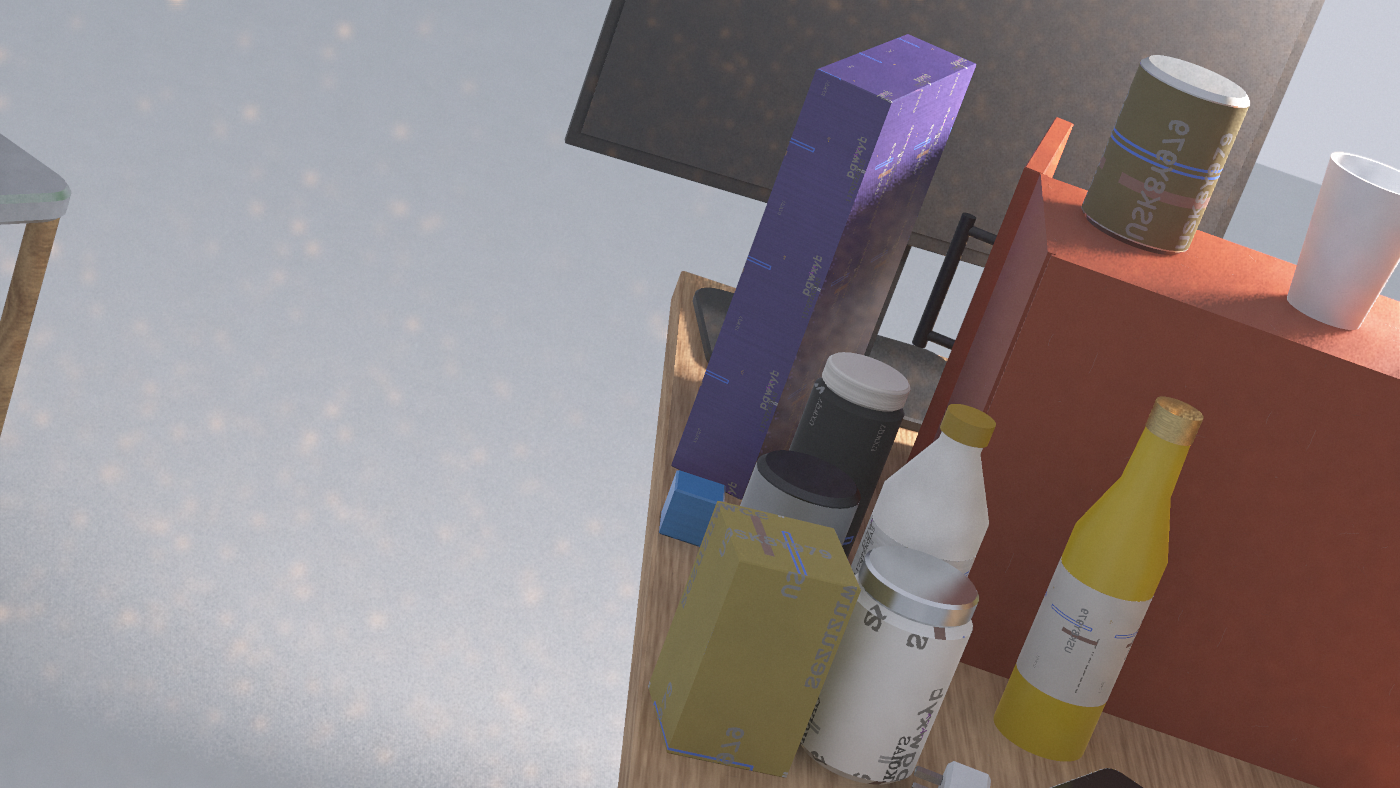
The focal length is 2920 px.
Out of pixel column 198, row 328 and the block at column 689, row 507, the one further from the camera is pixel column 198, row 328.
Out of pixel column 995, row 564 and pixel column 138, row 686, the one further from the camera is pixel column 138, row 686.
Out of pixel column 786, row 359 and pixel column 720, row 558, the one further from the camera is pixel column 786, row 359.
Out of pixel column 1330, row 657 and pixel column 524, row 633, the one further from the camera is pixel column 524, row 633.
